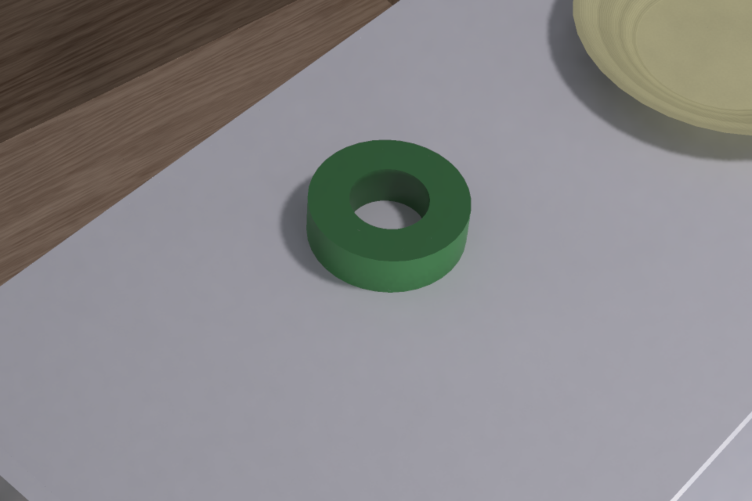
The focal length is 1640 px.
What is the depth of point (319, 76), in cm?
71.8
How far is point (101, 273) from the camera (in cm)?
64.0
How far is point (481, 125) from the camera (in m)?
0.704
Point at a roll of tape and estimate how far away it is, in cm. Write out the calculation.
Position in the image: (387, 248)
Opposite edges: (307, 209), (468, 222)
Size in the image = sqrt((468 - 307)**2 + (222 - 209)**2) = 162 px
Real size ~ 6.3 cm
Distance = focal length * real size / size in the image = 1640 * 6.3 / 162 = 63.8 cm
